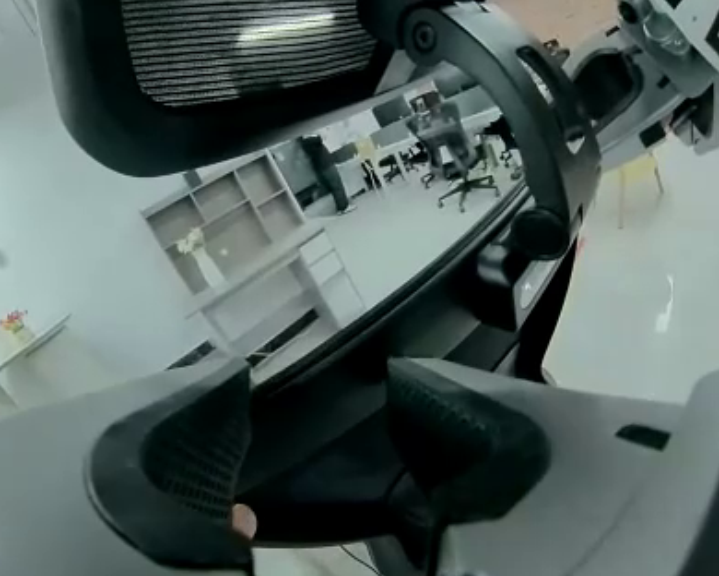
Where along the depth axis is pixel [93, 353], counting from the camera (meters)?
Depth: 1.327 m.

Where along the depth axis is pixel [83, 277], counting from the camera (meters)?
Depth: 1.228 m.

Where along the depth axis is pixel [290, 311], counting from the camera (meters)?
Depth: 1.887 m.

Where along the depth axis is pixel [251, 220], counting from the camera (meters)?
Depth: 1.724 m.

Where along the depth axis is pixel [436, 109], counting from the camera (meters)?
Depth: 2.099 m.

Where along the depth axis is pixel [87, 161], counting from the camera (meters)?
Depth: 1.089 m.

